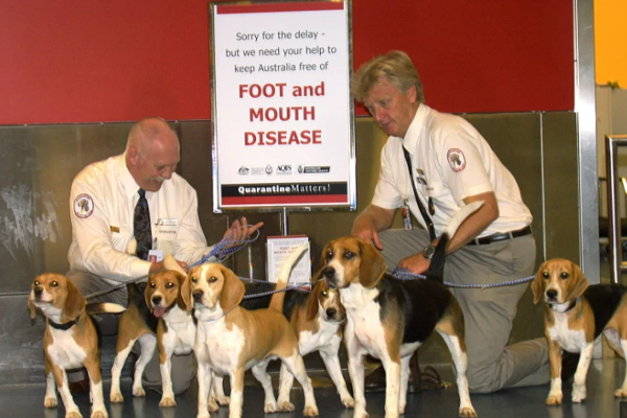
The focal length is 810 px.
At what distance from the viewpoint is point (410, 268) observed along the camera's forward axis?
14.0 ft

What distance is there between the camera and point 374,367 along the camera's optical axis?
5.22 m

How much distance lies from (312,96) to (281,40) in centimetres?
44

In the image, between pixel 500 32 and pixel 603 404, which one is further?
pixel 500 32

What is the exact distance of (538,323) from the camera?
5848 millimetres

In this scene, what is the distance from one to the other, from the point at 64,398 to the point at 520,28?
153 inches

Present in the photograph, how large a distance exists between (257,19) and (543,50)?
2036 mm

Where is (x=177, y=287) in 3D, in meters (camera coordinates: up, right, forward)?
(-0.42, -0.73, 4.32)

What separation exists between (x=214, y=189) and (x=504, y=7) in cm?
240

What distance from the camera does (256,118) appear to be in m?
5.55

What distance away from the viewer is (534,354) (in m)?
4.75

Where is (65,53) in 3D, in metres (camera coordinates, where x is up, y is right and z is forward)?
(1.09, -1.74, 5.65)

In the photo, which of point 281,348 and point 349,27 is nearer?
point 281,348

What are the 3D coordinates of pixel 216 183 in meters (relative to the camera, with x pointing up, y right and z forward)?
(0.18, -0.67, 5.56)

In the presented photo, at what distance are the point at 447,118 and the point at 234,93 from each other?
161 cm

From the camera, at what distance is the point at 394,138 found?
500cm

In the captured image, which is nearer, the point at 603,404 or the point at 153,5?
the point at 603,404

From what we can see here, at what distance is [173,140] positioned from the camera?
5.02 m

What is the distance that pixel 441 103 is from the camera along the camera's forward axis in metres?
5.72

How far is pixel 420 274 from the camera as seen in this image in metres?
4.28

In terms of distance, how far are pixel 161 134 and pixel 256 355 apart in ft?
5.71
